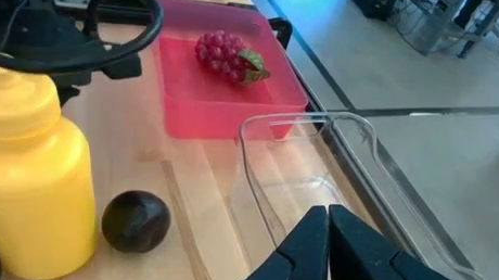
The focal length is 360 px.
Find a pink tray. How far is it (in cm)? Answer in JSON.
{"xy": [209, 105], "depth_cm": 41.6}
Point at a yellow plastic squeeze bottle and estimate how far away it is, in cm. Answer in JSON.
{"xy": [24, 181], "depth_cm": 21.7}
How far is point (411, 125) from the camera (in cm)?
232.4
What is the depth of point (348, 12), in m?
3.349
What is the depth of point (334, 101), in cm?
221.0
